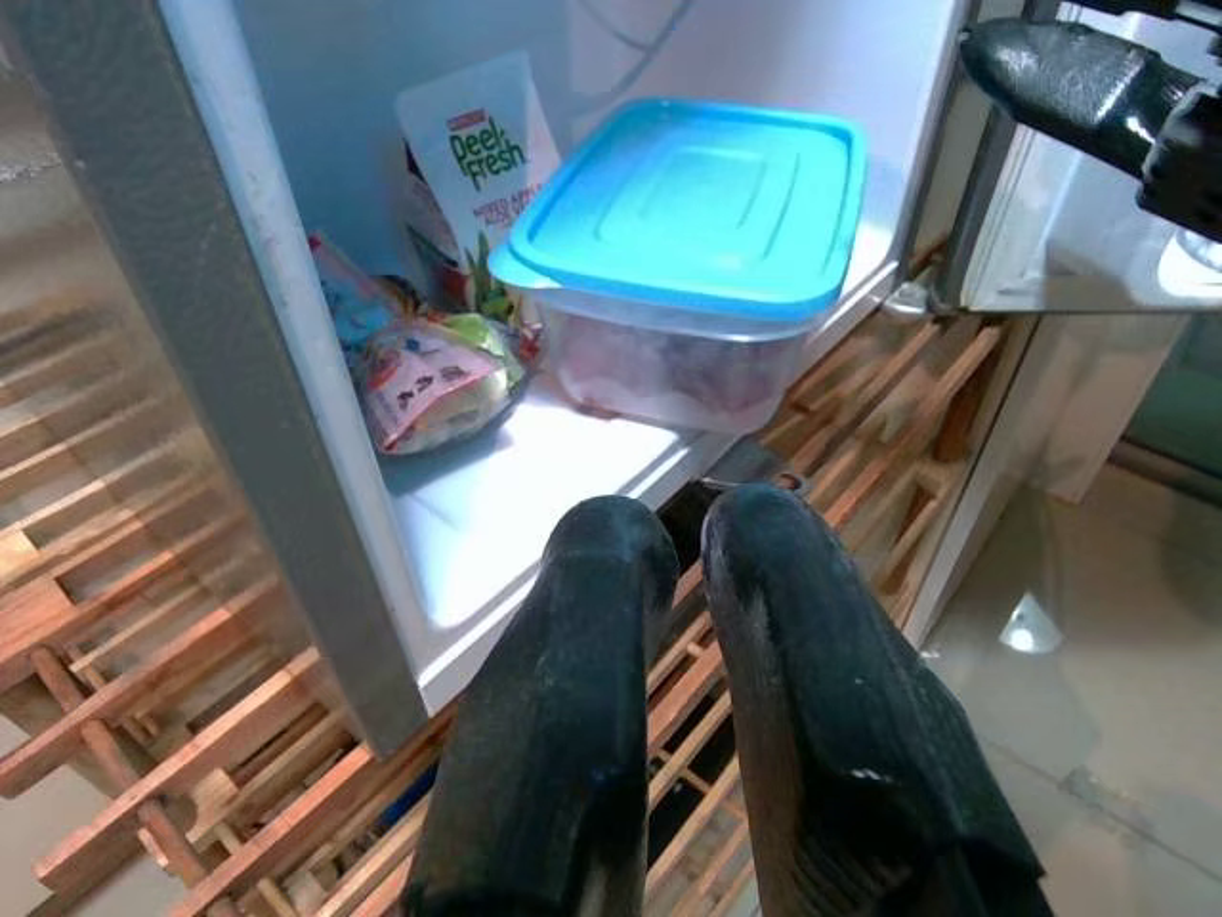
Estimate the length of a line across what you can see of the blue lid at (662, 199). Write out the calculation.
Physical size ≈ 13.1 cm
Edge pixels: (547, 183), (855, 227)
Apparent size = sqrt((855 - 547)^2 + (227 - 183)^2) = 311 px
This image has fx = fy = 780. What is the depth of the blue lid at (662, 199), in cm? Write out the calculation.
Distance = focal length * physical size / apparent size = 780 * 13.1 / 311 = 32.9 cm
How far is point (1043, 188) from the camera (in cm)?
39.0
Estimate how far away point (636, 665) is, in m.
0.068
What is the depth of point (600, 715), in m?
0.061
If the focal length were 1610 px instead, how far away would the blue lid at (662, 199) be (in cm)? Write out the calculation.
Distance = focal length * physical size / apparent size = 1610 * 13.1 / 311 = 67.8 cm
